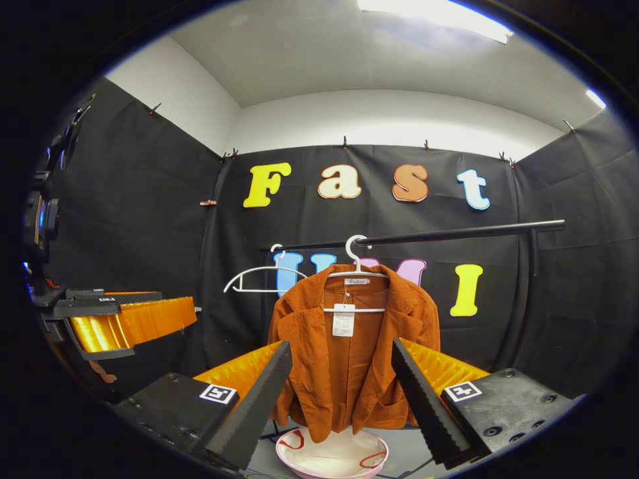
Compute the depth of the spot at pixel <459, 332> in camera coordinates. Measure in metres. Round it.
0.77 m
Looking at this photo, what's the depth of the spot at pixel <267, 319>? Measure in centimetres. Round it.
99 cm
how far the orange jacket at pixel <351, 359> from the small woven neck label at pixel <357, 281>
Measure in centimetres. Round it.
22 cm
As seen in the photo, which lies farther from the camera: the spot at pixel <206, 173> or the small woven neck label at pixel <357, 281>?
the spot at pixel <206, 173>
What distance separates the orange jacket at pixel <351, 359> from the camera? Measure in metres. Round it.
0.43 m
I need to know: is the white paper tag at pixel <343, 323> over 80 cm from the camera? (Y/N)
N
